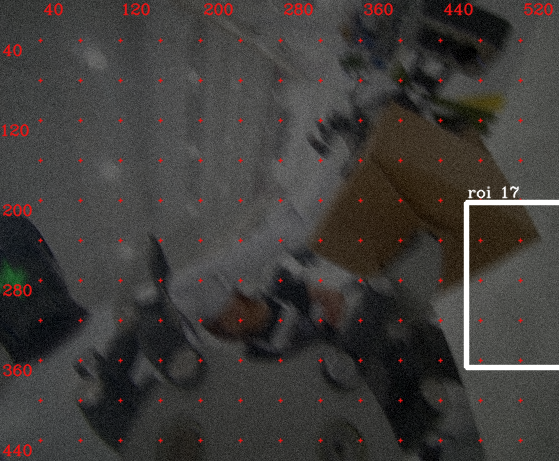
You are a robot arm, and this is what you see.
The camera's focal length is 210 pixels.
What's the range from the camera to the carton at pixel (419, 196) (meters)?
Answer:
0.090 metres
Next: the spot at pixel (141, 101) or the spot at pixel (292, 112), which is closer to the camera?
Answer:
the spot at pixel (141, 101)
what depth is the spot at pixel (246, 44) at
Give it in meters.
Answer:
3.966 metres
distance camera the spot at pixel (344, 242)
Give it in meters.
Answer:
0.124 metres
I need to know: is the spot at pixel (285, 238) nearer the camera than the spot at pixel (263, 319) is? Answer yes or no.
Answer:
yes
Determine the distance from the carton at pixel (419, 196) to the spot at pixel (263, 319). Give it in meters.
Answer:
0.852 metres
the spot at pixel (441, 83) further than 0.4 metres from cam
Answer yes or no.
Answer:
no
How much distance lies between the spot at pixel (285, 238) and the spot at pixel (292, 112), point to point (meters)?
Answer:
5.829 metres
